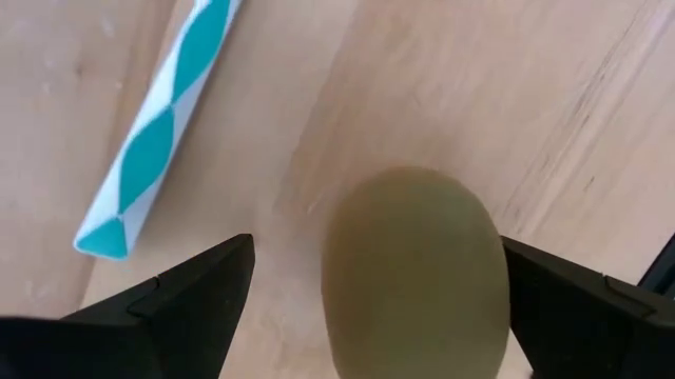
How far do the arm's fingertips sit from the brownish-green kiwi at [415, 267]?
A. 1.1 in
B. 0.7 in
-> A. 1.1 in
